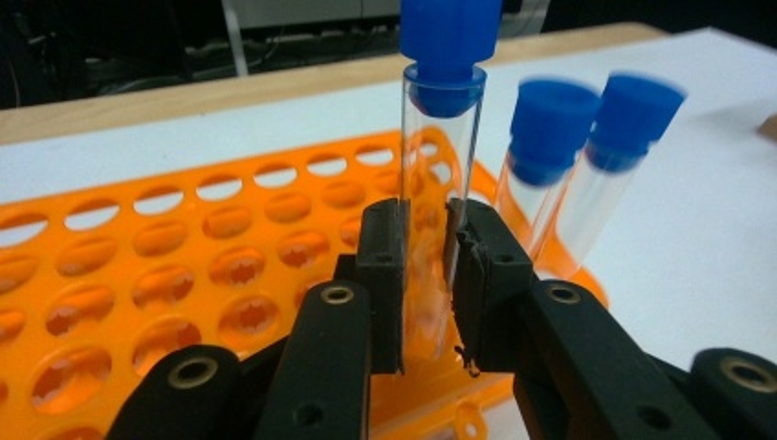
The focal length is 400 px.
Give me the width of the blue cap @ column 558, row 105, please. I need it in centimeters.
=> 1.5 centimeters
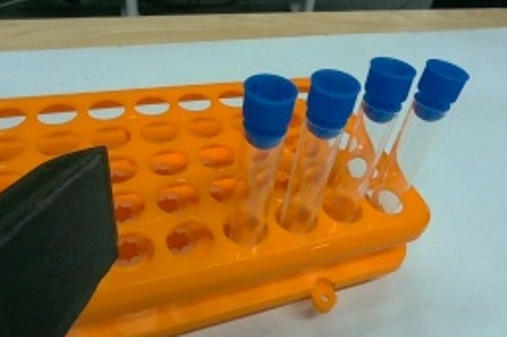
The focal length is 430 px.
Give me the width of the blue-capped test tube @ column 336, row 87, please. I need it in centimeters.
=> 1.4 centimeters
